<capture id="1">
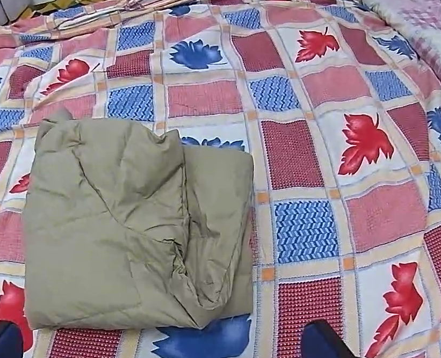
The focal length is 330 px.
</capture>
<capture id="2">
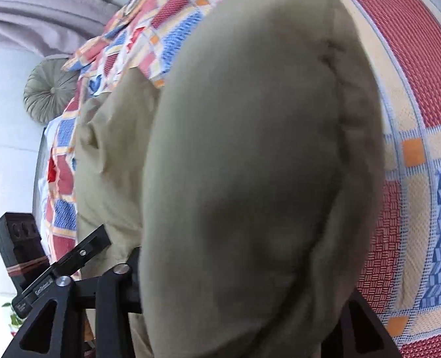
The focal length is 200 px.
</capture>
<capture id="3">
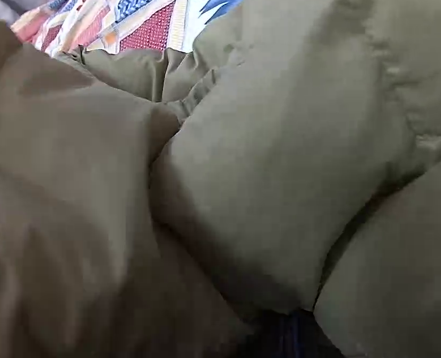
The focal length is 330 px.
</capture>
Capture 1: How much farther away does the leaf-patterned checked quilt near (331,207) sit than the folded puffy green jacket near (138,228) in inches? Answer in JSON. {"answer_in": 5.6}
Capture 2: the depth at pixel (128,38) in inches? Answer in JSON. {"answer_in": 15.5}
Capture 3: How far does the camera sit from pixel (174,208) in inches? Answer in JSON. {"answer_in": 3.8}
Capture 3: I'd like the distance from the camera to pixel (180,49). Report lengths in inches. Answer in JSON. {"answer_in": 10.7}
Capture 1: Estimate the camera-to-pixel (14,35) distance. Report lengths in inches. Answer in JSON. {"answer_in": 30.3}
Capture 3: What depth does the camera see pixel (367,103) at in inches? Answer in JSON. {"answer_in": 3.2}
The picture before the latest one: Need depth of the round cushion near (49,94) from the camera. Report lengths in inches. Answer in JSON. {"answer_in": 26.0}
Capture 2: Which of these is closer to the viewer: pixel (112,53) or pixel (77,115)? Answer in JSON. {"answer": "pixel (112,53)"}
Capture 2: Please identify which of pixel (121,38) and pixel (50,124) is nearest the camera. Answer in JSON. {"answer": "pixel (121,38)"}
